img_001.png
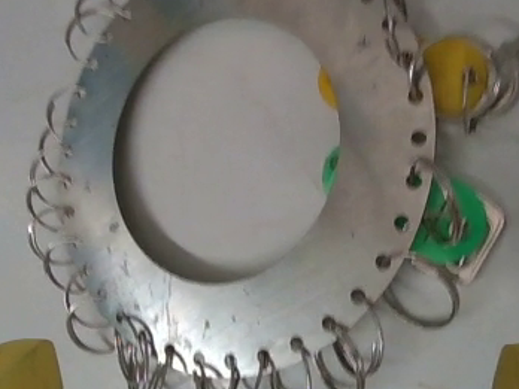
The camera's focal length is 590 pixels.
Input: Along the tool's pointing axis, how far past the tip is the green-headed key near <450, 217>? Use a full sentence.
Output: Moving straight along its axis, the tool tip reaches the level of the green-headed key near <450, 217> after 60 millimetres.
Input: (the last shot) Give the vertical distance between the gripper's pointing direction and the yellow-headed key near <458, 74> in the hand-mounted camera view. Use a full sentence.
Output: In gripper coordinates, the vertical delta from the gripper's pointing axis to the yellow-headed key near <458, 74> is 23 millimetres up.
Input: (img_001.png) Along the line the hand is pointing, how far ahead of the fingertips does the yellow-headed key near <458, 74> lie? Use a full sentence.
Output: The approach-axis offset between the TCP and the yellow-headed key near <458, 74> is 80 millimetres.
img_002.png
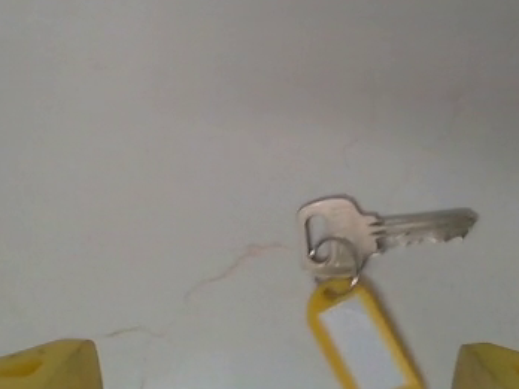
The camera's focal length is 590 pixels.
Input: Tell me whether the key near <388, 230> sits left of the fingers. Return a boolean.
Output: false
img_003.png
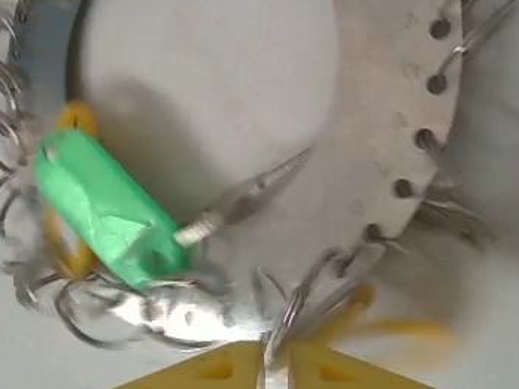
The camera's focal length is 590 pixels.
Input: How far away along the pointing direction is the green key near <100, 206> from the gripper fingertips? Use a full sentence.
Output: Along where the gripper points, the separation between its tips and the green key near <100, 206> is 57 millimetres.
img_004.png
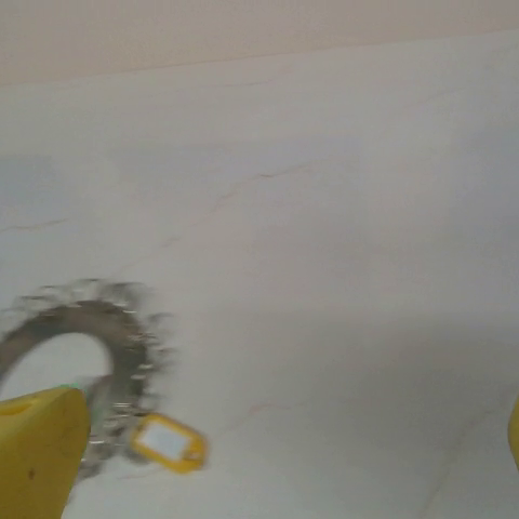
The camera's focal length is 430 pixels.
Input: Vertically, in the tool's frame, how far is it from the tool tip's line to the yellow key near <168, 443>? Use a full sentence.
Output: The TCP, moving up or down in the tool frame to center on the yellow key near <168, 443>, needs to go 133 millimetres down.
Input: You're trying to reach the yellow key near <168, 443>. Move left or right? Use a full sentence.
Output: Horizontally, the yellow key near <168, 443> is offset from the gripper to the left.
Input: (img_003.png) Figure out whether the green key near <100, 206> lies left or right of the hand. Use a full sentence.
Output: Compared with the jaws, the green key near <100, 206> is off to the left.
